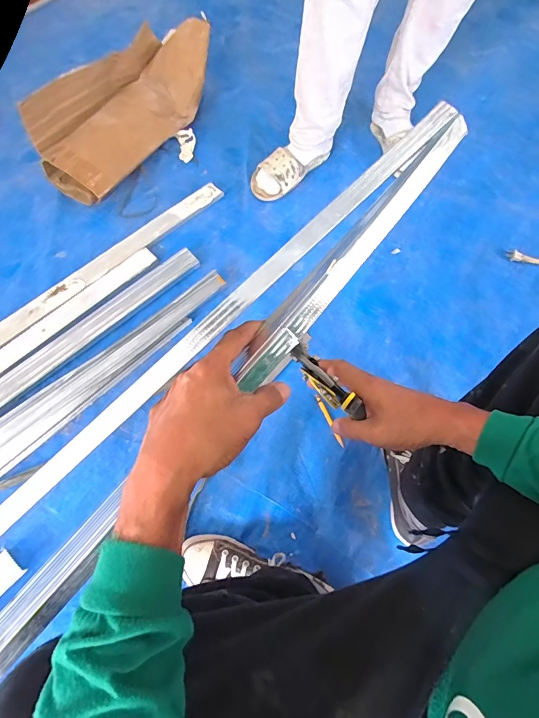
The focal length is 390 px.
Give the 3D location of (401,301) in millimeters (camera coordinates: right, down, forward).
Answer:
(302, -131, 889)

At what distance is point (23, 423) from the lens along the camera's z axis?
2.509 feet

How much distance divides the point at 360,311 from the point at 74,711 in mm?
806

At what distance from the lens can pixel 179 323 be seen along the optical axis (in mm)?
852

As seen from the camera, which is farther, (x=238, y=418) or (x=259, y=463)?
(x=259, y=463)

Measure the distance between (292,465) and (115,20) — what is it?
5.100 ft

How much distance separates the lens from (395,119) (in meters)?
1.034

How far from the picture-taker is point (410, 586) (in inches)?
13.29

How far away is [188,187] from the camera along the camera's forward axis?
104.3cm

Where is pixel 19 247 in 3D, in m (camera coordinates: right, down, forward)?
(-0.609, -0.271, 0.948)

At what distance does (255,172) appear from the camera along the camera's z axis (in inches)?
40.76

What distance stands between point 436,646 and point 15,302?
3.192 feet

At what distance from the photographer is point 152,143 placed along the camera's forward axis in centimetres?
101.9

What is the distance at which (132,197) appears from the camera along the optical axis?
1004 millimetres

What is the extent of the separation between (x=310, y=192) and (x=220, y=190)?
0.769 feet

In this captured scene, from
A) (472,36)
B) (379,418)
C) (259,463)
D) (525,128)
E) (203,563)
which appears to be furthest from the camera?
(472,36)

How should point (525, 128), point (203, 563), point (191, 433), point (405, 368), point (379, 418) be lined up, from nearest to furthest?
1. point (191, 433)
2. point (379, 418)
3. point (203, 563)
4. point (405, 368)
5. point (525, 128)

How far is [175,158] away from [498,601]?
1170 millimetres

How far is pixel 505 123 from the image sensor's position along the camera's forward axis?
111.4cm

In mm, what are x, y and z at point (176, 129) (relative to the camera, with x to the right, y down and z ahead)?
(-252, -619, 1051)

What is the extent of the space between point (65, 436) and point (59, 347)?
19.3cm

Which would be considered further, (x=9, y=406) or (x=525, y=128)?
(x=525, y=128)

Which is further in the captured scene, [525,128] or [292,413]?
[525,128]
